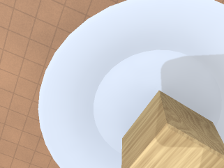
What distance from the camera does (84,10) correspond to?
6.80 inches

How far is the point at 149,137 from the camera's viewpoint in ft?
0.512

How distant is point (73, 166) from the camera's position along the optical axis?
197 millimetres

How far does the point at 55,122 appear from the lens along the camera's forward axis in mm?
185
